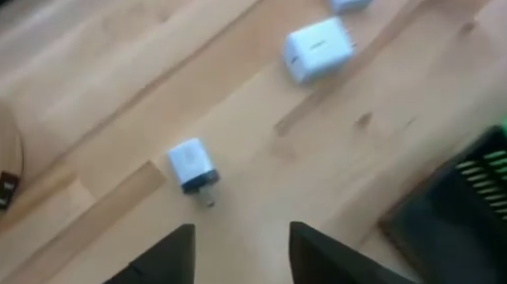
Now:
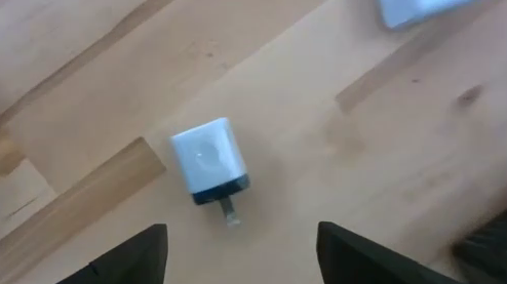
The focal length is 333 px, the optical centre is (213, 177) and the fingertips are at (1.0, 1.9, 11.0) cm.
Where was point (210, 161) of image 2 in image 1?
[191, 162]
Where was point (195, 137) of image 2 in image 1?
[181, 150]
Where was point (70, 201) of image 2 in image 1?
[104, 204]
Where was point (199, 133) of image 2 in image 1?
[183, 147]
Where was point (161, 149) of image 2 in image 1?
[162, 164]
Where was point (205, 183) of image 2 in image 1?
[189, 175]
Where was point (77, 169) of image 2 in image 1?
[109, 183]
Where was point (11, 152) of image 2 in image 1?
[69, 174]
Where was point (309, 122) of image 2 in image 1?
[258, 143]
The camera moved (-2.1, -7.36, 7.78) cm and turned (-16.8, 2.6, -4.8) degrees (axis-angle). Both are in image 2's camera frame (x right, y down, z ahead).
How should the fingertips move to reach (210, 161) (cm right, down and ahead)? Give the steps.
Match in image 1: (191, 162)
Lens distortion: small
With the camera's turn undone = (191, 162) rotated by (16.8, -2.6, 4.8) degrees = (180, 57)
Parallax in y = 57 - 161 = -104 px
Pixels from centre = 57 - 177 = -120 px
Depth = (focal length · move down - pixels from centre · move ahead) / parallax = (333 · (-7.36) - (-120) · 7.78) / (-104) = (-2450.88 - (-933.6)) / (-104) = -1517.28 / (-104) = 14.6 cm
Right of the camera = (x - centre x) · depth / focal length = (210 - 213) · 14.6 / 333 = -0.1 cm
Down from the camera = (y - centre y) · depth / focal length = (161 - 177) · 14.6 / 333 = -0.7 cm
From the fingertips = (right, down, depth) - fingertips = (-0.1, -0.7, 14.6) - (1.0, 1.9, 11.0) = (-1.1, -2.6, 3.6) cm
Is that point where the fingertips would close? no
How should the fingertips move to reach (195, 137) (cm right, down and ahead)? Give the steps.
Match in image 1: (181, 150)
Lens distortion: small
With the camera's turn undone = (181, 150) rotated by (16.8, -2.6, 4.8) degrees = (170, 42)
Parallax in y = 42 - 137 = -95 px
Pixels from centre = 42 - 177 = -135 px
Depth = (focal length · move down - pixels from centre · move ahead) / parallax = (333 · (-7.36) - (-135) · 7.78) / (-95) = (-2450.88 - (-1050.3)) / (-95) = -1400.58 / (-95) = 14.7 cm
Right of the camera = (x - centre x) · depth / focal length = (195 - 213) · 14.7 / 333 = -0.8 cm
Down from the camera = (y - centre y) · depth / focal length = (137 - 177) · 14.7 / 333 = -1.8 cm
From the fingertips = (right, down, depth) - fingertips = (-0.8, -1.8, 14.7) - (1.0, 1.9, 11.0) = (-1.8, -3.7, 3.7) cm
Is that point where the fingertips would close? no
